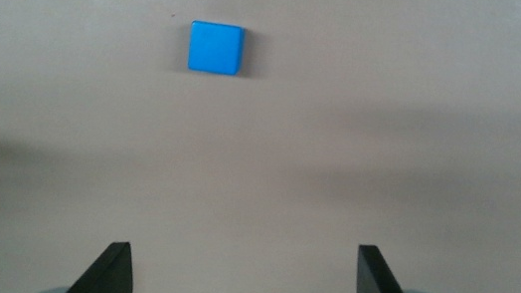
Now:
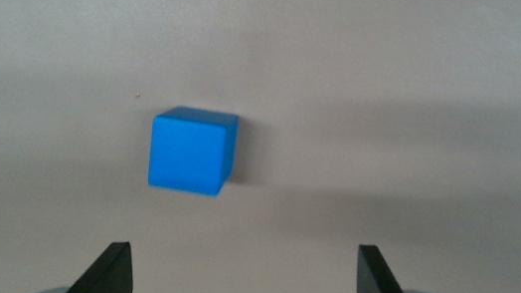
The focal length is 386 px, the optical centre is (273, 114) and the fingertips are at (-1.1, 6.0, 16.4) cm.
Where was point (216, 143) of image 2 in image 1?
[234, 37]
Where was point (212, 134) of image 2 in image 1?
[232, 32]
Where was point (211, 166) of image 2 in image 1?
[230, 54]
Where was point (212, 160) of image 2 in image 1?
[231, 50]
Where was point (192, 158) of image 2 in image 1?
[218, 49]
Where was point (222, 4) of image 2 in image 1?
out of view
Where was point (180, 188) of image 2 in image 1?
[210, 70]
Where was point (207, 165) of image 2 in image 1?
[227, 53]
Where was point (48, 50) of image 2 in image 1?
out of view
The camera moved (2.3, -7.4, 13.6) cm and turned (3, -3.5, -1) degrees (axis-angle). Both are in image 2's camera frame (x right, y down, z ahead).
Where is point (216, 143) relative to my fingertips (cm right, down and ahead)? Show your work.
Same point in image 1: (234, 37)
Lens distortion: small
Without the rotation = (234, 37) rotated by (-3, 3.5, 1) degrees = (259, 58)
Parallax in y = 58 - 143 = -85 px
Pixels from centre = 58 - 114 = -56 px
Depth = (focal length * move down - pixels from centre * move ahead) / parallax = (386 * (-7.4) - (-56) * 13.6) / (-85) = (-2856.4 - (-761.6)) / (-85) = -2094.8 / (-85) = 24.6 cm
Right of the camera = (x - centre x) * depth / focal length = (216 - 273) * 24.6 / 386 = -3.6 cm
Down from the camera = (y - centre y) * depth / focal length = (143 - 114) * 24.6 / 386 = 1.8 cm
From the fingertips = (right, down, depth) - fingertips = (-3.6, 1.8, 24.6) - (-1.1, 6.0, 16.4) = (-2.5, -4.2, 8.2) cm
If I closed now, would that point be between the fingertips? no
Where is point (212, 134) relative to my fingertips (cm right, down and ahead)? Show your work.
Same point in image 1: (232, 32)
Lens distortion: small
Without the rotation = (232, 32) rotated by (-3, 3.5, 1) degrees = (257, 53)
Parallax in y = 53 - 134 = -81 px
Pixels from centre = 53 - 114 = -61 px
Depth = (focal length * move down - pixels from centre * move ahead) / parallax = (386 * (-7.4) - (-61) * 13.6) / (-81) = (-2856.4 - (-829.6)) / (-81) = -2026.8 / (-81) = 25.0 cm
Right of the camera = (x - centre x) * depth / focal length = (212 - 273) * 25.0 / 386 = -4.0 cm
Down from the camera = (y - centre y) * depth / focal length = (134 - 114) * 25.0 / 386 = 1.3 cm
From the fingertips = (right, down, depth) - fingertips = (-4.0, 1.3, 25.0) - (-1.1, 6.0, 16.4) = (-2.9, -4.7, 8.6) cm
If I closed now, would that point be between the fingertips? no
